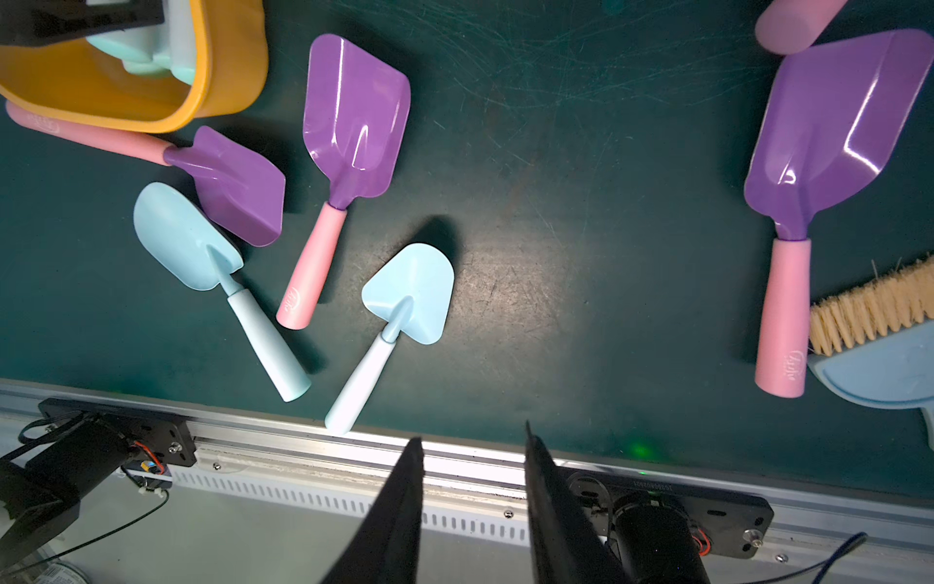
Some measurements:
In the wrist camera frame, the gripper points at the purple shovel located at (844, 90) by going up.
Relative to where the jaws point in the wrist view, the yellow box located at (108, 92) is 9.2 cm up.
The horizontal offset in the image from the tool tip to the yellow box is 23.1 cm left.
Along the camera's viewing axis, the yellow box is 20.8 cm out.
In camera coordinates, the purple shovel located at (844, 90) has a depth of 17.7 cm.
The TCP must translate sideways to align with the purple shovel located at (844, 90), by 20.3 cm right.
